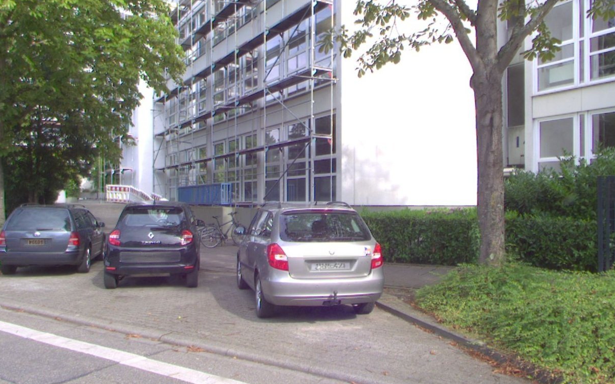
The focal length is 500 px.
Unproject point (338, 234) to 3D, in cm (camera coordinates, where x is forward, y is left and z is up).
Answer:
(795, -49, -65)

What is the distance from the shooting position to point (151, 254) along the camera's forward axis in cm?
864

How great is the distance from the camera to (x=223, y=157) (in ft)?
73.1

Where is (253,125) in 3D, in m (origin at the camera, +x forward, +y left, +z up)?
(20.44, 2.21, 2.62)

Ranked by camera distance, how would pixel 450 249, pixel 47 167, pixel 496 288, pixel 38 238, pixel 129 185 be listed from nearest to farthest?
1. pixel 496 288
2. pixel 38 238
3. pixel 450 249
4. pixel 47 167
5. pixel 129 185

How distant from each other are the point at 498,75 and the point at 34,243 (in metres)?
8.80

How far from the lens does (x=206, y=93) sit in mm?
28595

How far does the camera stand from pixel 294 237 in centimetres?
609

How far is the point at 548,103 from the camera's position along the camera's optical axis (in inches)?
676

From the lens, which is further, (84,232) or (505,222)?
(84,232)

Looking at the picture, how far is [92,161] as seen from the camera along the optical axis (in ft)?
72.0

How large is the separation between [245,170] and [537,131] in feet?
37.6

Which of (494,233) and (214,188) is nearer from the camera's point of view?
(494,233)

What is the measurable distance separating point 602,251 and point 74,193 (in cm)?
4250

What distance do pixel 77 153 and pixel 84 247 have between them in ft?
35.0

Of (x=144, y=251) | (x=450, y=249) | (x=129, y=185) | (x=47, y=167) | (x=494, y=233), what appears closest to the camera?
(x=494, y=233)

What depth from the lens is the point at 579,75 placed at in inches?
644

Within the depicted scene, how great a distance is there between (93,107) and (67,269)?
287 inches

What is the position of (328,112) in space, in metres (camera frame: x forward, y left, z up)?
(16.14, -0.67, 2.47)

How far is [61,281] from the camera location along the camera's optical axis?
9.56 m

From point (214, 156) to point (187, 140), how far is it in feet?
20.9

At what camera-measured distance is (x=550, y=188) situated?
11107 mm

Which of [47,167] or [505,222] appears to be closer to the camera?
[505,222]
